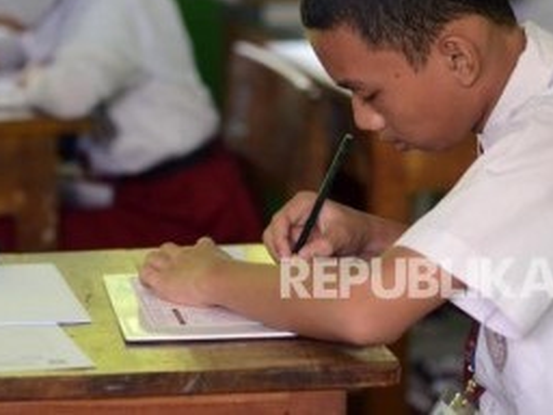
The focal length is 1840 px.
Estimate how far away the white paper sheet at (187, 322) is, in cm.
177.0
